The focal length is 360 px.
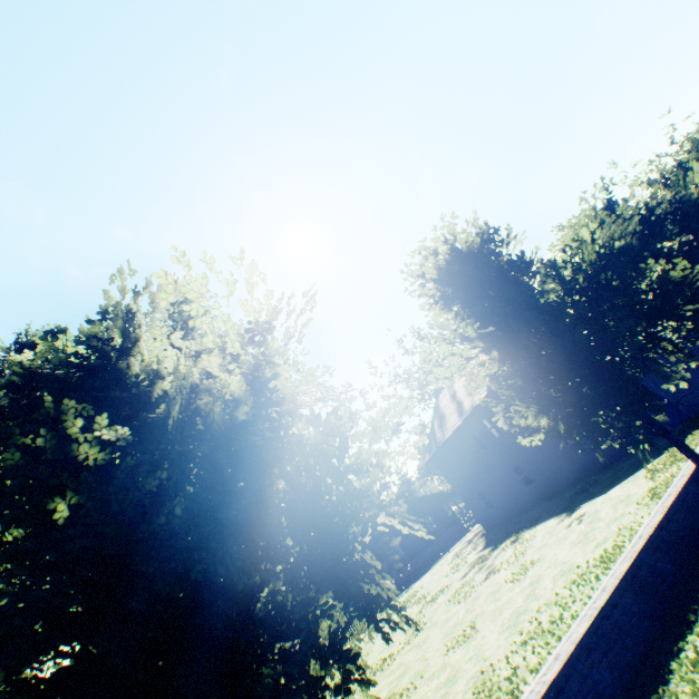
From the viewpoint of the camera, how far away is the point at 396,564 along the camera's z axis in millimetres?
2710

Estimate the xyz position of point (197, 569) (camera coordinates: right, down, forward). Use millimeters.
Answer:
(-1124, 1632, 2638)

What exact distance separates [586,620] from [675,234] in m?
9.93

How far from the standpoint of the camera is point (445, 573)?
23.9 meters

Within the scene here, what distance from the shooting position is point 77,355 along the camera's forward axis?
152 inches

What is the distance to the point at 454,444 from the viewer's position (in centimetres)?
2851

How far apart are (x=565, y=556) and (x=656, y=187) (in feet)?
153

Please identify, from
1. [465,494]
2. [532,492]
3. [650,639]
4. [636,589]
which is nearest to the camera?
[650,639]

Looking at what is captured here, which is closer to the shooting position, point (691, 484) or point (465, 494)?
point (691, 484)

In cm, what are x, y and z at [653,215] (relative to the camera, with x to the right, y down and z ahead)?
(950, -416, 1112)

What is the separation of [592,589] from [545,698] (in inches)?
184

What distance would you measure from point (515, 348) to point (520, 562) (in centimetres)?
1197

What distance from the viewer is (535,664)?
23.1ft

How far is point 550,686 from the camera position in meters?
4.83

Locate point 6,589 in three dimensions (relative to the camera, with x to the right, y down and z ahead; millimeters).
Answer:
(-3166, 2215, 3287)

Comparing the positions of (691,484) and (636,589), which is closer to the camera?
(636,589)

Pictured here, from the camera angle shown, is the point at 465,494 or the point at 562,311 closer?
the point at 562,311

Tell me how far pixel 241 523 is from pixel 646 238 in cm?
1218

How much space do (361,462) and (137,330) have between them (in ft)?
8.95

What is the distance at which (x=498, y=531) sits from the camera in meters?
24.0

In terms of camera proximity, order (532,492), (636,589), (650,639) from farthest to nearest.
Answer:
1. (532,492)
2. (636,589)
3. (650,639)

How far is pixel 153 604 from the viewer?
252cm

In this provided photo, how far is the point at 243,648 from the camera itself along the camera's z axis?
10.1 feet
